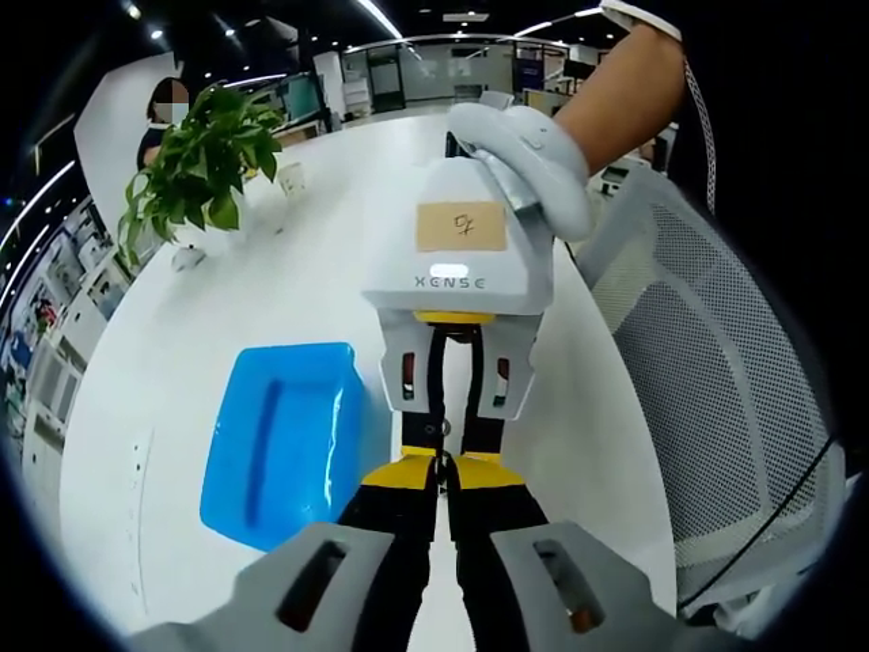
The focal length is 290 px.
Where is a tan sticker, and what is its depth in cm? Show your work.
Position in the image: (448, 224)
Edge pixels: (417, 226), (504, 226)
Apparent size = 504 - 417 = 87 px
Physical size: about 2.4 cm
Distance from the camera = focal length * physical size / apparent size = 290 * 2.4 / 87 = 8.0 cm
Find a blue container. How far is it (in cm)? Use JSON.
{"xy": [281, 472], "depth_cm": 19.8}
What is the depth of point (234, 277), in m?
0.40
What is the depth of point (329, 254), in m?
0.40
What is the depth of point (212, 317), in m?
0.34
